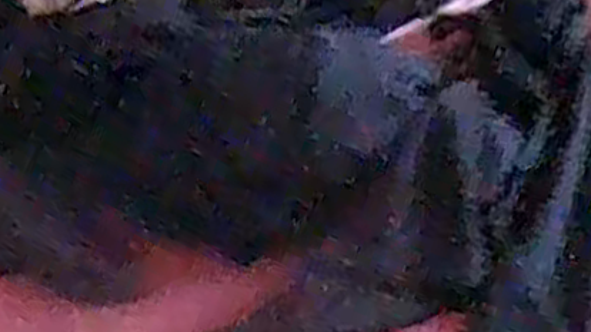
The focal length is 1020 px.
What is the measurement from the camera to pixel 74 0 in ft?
3.293

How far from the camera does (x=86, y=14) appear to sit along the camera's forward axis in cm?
101.8

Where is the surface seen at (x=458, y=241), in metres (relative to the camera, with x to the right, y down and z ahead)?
(0.141, 0.067, 0.912)

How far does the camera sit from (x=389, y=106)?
3.389ft

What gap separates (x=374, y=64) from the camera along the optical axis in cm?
107.4

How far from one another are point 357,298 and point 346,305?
0.012m

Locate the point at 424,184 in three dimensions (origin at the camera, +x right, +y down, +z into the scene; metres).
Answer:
(0.117, 0.018, 0.962)

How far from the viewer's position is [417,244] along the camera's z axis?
915mm

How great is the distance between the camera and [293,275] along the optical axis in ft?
2.938

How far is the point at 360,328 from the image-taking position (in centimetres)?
85.6

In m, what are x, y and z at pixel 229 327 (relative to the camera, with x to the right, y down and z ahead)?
(-0.056, 0.137, 0.861)

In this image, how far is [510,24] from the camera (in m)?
1.131

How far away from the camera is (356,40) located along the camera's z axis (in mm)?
1119
